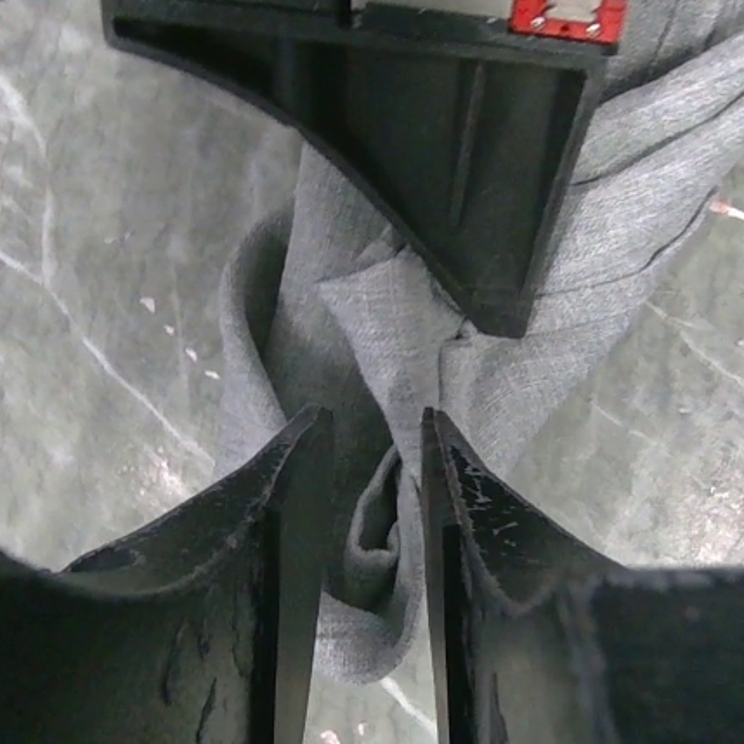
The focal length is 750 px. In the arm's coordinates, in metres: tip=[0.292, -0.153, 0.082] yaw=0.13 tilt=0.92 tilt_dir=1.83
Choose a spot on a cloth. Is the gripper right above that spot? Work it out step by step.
Cloth: pixel (394, 358)
Going straight down, the gripper lands at: (398, 409)
Offset right in the picture ≈ 0.000 m
Offset up in the picture ≈ 0.012 m
Picture right, in the arm's axes = (cos(yaw), sin(yaw)) = (cos(0.13), sin(0.13)) = (0.992, 0.130)
Picture up, in the arm's axes = (-sin(yaw), cos(yaw)) = (-0.130, 0.992)
Move = offset right × picture right + offset up × picture up = 0.000 × (0.992, 0.130) + 0.012 × (-0.130, 0.992) = (-0.002, 0.012) m
Target = tip + move = (0.292, -0.153) + (-0.002, 0.012) = (0.290, -0.141) m
Distance to move = √((-0.002)² + 0.012²) = 0.012 m
Lined up (within 0.02 m)? 0.012 < 0.02, so yes
